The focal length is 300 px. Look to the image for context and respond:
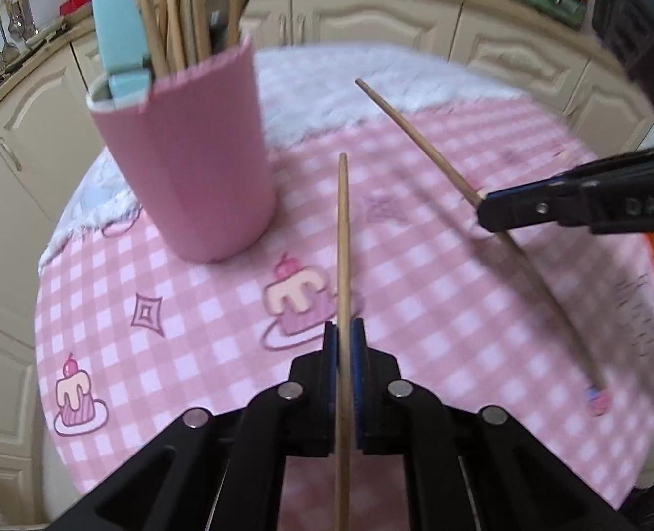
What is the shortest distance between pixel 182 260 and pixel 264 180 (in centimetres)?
7.3

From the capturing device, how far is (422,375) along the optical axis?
0.141 metres

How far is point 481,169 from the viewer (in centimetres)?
21.6

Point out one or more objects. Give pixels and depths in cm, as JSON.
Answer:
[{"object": "pink cup", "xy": [195, 161], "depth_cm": 11.0}]

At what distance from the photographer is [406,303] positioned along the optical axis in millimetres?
161

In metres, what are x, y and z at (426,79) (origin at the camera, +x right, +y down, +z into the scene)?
(0.111, -0.210, 0.283)

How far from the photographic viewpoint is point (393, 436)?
0.224 feet

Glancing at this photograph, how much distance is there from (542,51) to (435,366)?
87.0 cm

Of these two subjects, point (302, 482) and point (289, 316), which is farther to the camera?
point (289, 316)

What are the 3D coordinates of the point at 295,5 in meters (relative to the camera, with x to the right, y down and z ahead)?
(-0.087, -0.627, 0.532)

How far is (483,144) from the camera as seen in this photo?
23.2cm

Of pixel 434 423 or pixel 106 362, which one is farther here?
pixel 106 362

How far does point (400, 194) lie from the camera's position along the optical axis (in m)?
0.199

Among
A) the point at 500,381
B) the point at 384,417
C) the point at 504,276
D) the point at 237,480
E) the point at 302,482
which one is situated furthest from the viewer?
the point at 504,276

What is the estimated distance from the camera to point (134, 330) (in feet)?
0.490

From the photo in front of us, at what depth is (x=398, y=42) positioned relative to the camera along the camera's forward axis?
1.949 feet

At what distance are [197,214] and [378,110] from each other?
0.191 m

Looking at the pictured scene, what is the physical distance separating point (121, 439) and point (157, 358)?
55 mm
